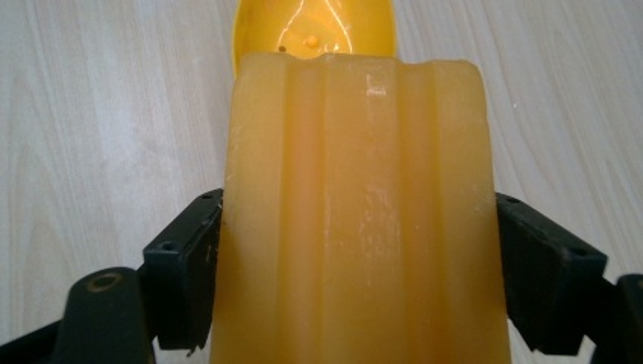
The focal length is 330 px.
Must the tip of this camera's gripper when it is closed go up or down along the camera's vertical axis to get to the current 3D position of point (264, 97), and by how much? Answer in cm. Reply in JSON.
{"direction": "up", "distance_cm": 2.8}

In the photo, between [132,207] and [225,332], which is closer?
[225,332]

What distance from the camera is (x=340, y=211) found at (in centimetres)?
7.7

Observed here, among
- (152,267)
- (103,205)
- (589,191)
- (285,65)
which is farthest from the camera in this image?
(589,191)

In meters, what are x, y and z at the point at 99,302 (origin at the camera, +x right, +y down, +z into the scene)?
(-0.038, 0.021, 0.056)

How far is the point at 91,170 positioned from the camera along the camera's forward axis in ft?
0.615

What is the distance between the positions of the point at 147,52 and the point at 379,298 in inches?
8.08

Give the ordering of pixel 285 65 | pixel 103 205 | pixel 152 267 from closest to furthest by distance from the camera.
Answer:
pixel 152 267
pixel 285 65
pixel 103 205

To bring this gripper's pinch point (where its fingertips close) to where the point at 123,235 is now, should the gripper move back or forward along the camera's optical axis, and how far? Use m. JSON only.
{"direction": "forward", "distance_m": 0.072}

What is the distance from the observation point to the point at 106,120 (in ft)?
0.633

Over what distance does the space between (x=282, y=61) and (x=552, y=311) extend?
0.272ft

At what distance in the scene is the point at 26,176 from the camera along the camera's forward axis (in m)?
0.183

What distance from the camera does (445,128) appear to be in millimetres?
82

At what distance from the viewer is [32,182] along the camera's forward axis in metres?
0.183

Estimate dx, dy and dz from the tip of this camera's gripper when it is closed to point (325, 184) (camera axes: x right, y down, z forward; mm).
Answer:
(-8, -6, -34)

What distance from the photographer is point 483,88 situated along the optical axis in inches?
3.37

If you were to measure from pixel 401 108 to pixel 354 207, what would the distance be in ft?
0.092

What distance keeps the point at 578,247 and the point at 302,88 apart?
69mm

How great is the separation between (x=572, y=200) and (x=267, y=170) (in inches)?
9.09

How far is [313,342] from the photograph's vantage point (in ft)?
0.236

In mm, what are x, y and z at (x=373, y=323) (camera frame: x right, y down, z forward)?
(12, 31, 72)

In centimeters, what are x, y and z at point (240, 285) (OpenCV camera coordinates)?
(-1.8, 2.4, 7.5)

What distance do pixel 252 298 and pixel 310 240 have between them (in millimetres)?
18

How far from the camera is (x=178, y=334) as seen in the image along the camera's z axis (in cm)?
6.8

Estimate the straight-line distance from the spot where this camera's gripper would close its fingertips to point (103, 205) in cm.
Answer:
15.1

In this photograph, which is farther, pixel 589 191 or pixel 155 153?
pixel 589 191

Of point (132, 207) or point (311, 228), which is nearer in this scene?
point (311, 228)
